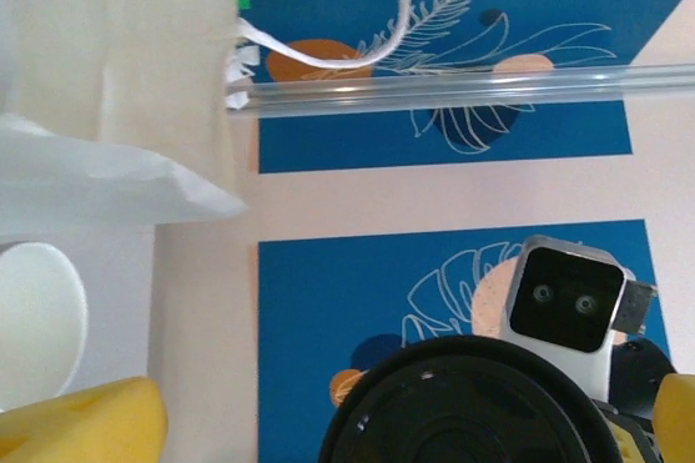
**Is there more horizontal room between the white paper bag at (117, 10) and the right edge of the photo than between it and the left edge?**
Yes.

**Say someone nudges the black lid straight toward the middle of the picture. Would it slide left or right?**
Left.

